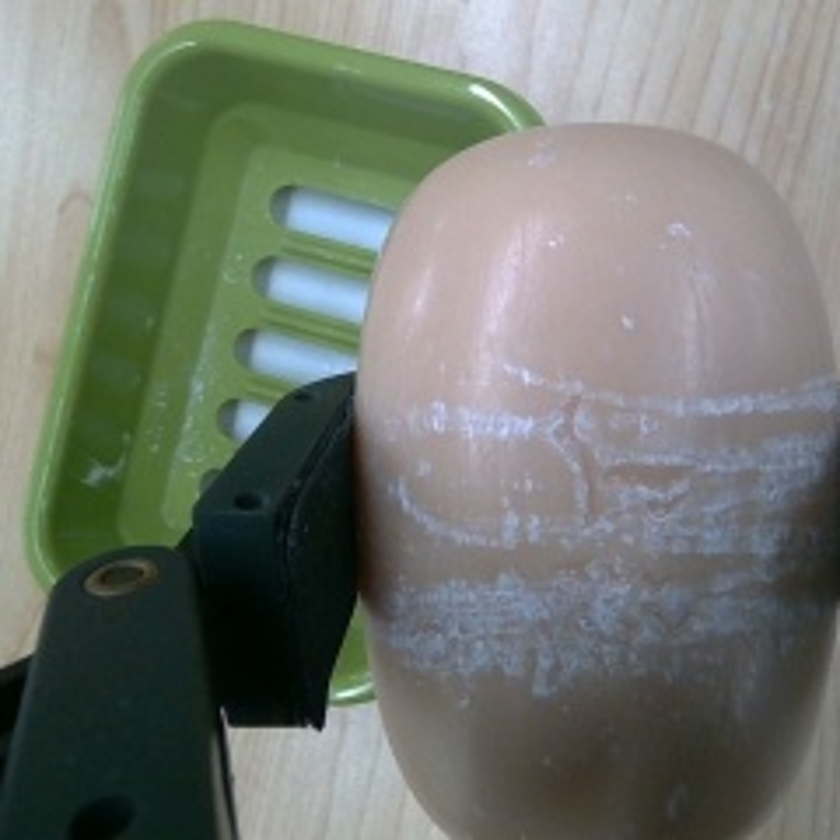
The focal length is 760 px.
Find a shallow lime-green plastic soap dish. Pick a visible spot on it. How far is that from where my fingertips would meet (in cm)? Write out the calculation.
Where the fingertips would meet: pixel (579, 470), depth ~ 11.4 cm
Shallow lime-green plastic soap dish: pixel (285, 131), depth ~ 16.5 cm
Ahead = object depth - fingertip depth = 16.5 - 11.4 = 5.1 cm
Right of the fingertips ~ -6.0 cm
Down from the fingertips ~ -7.1 cm
Total distance = sqrt(ahead**2 + right**2 + down**2) = sqrt(5.1**2 + (-6.0)**2 + (-7.1)**2) = 10.6 cm
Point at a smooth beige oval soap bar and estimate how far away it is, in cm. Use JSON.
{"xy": [600, 453], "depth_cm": 6.7}
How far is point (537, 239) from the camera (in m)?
0.069
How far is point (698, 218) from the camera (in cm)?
7.2
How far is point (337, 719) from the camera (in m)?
0.195
